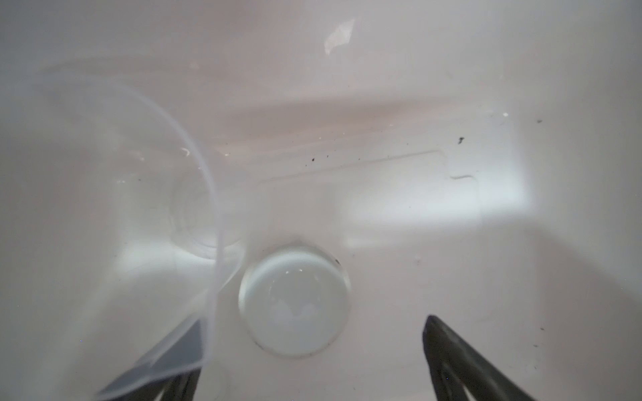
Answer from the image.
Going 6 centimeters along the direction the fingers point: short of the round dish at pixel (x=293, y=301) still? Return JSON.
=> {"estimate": false}
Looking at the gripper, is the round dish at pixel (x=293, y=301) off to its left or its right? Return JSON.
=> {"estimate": "left"}
